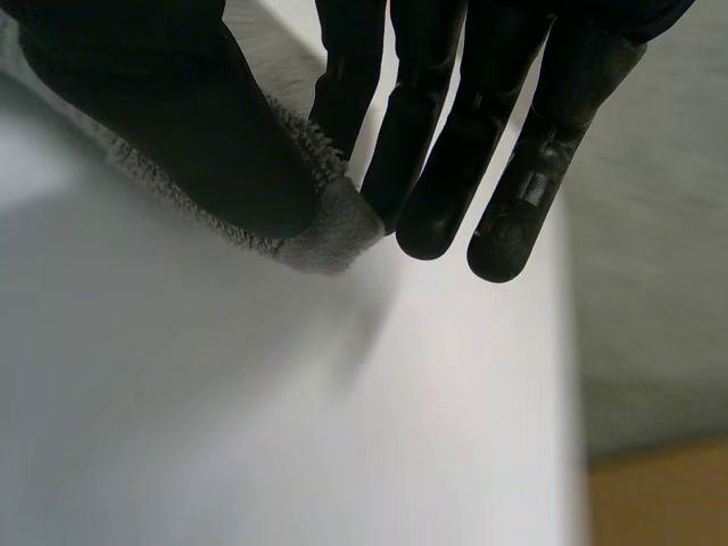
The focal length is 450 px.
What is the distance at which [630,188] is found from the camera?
0.605 meters

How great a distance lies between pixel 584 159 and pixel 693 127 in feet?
0.406

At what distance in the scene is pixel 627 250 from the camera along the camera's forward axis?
65.0 cm

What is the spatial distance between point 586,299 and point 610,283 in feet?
0.146

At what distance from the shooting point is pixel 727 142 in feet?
1.778

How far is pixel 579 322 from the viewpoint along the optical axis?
0.733 m

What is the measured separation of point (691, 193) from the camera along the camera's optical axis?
584mm

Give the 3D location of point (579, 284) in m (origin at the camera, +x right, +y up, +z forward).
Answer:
(0.345, -0.025, 0.703)

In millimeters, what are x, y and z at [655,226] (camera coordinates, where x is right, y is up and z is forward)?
(413, 59, 620)

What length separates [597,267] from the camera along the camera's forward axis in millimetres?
678

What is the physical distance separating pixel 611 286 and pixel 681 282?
92 mm

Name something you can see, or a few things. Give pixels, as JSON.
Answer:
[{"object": "towel", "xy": [330, 222]}]

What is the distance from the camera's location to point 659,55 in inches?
20.45

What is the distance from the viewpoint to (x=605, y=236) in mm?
649

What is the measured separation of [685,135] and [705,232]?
0.143 m
